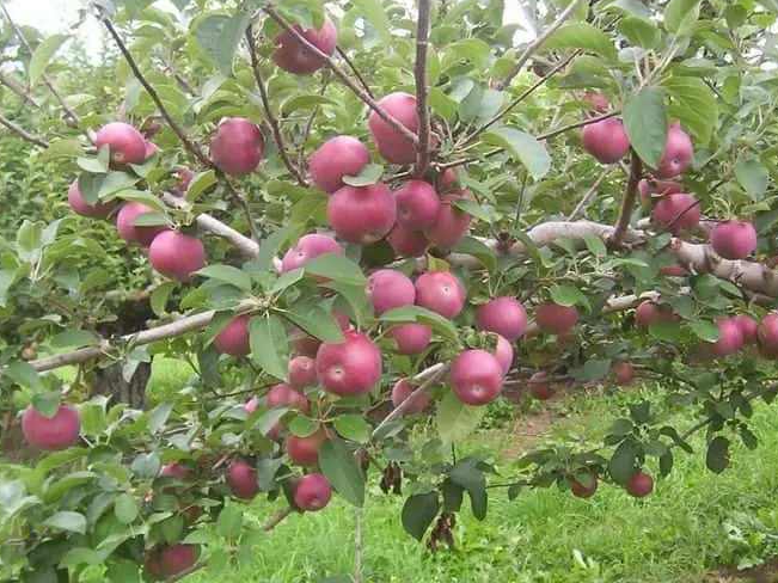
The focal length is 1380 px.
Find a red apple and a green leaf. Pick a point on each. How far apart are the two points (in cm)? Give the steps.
Red apple: pixel (387, 132), depth ≈ 142.8 cm
Green leaf: pixel (647, 124), depth ≈ 143.5 cm
Offset in the image plane ≈ 27.0 cm
Depth offset = 143.5 − 142.8 = 0.7 cm
Total distance = √(offset in the image plane² + depth offset²) = √(27.0² + 0.7²) = 27.0 cm
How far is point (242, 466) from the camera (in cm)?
195.2
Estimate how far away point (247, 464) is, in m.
1.971
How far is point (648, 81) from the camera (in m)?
1.498
